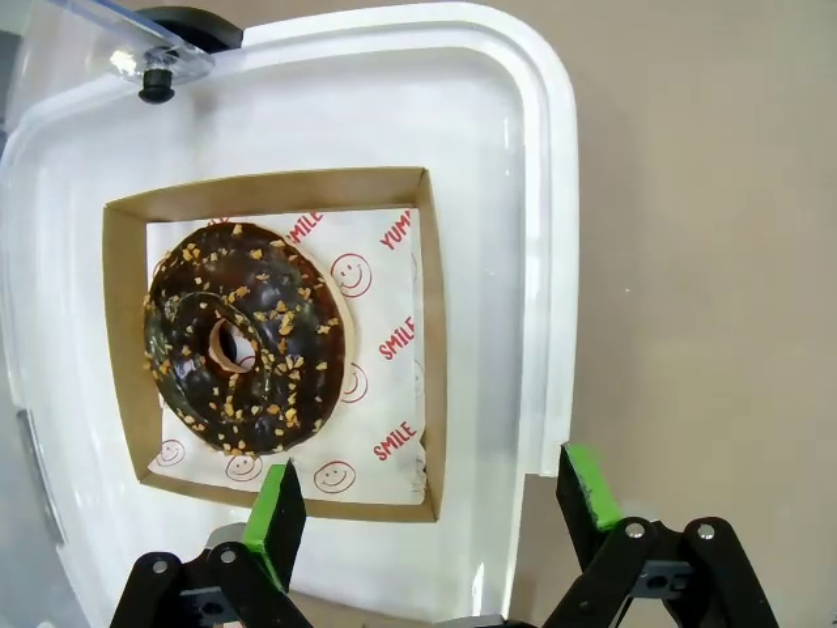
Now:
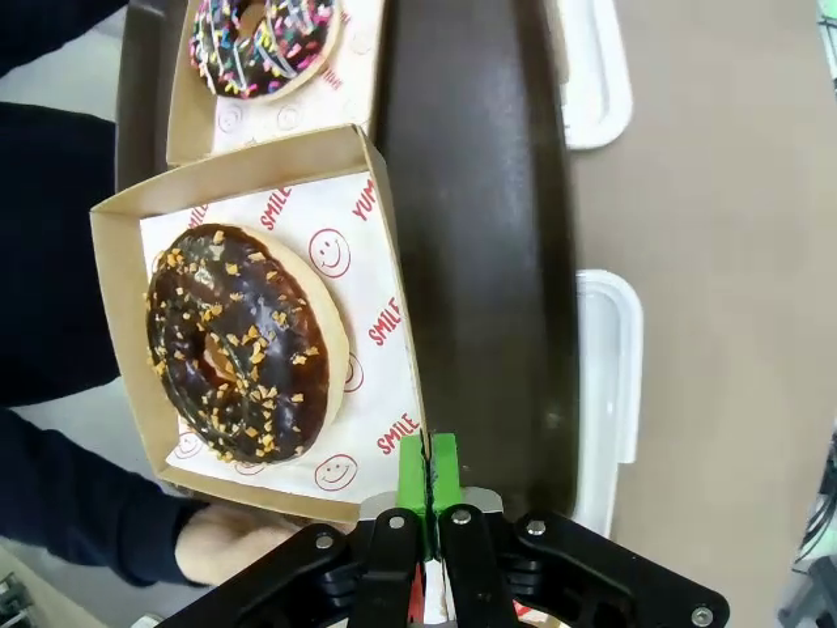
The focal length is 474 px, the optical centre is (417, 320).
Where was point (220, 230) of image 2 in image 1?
moved
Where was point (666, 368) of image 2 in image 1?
[639, 250]
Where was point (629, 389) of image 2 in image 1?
[554, 277]
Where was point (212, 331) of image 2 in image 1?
moved
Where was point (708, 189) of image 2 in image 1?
out of view
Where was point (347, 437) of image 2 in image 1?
moved
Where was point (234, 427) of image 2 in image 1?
moved
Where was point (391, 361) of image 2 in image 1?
moved
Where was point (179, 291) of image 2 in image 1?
moved
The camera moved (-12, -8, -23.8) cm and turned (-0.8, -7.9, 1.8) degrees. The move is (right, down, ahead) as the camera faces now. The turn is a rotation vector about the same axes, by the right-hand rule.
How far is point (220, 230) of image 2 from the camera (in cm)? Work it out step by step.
In image 1: it moved, so can't triangulate
Depth ≈ 15.5 cm
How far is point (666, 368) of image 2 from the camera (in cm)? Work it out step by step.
In image 1: (639, 250)
Lens distortion: too large to triangulate
Depth ≈ 40.3 cm
